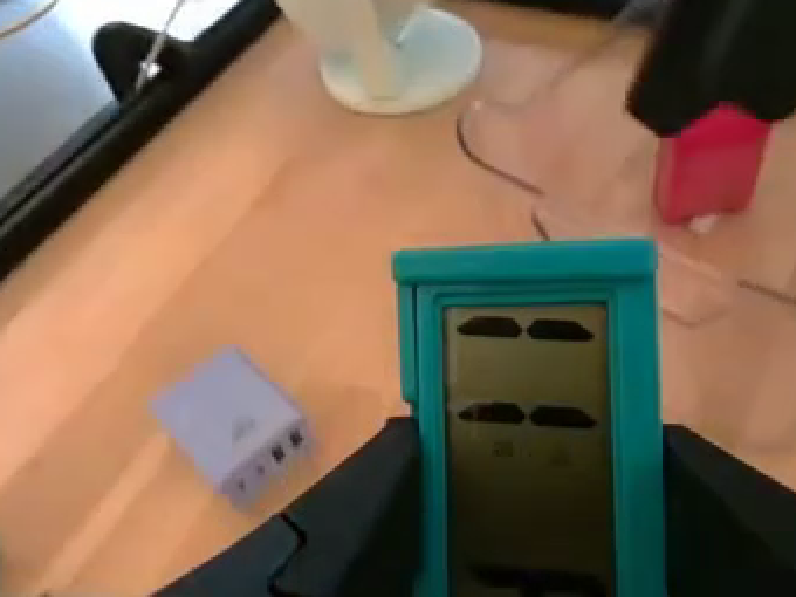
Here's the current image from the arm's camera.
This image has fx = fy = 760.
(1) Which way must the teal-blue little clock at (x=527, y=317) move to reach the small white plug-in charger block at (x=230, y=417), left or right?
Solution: left
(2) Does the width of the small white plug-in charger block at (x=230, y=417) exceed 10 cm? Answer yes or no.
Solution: no
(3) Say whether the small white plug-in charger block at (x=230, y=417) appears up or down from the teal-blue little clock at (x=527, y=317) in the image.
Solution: down
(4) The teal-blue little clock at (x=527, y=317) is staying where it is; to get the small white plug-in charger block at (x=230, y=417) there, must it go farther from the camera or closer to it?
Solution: closer
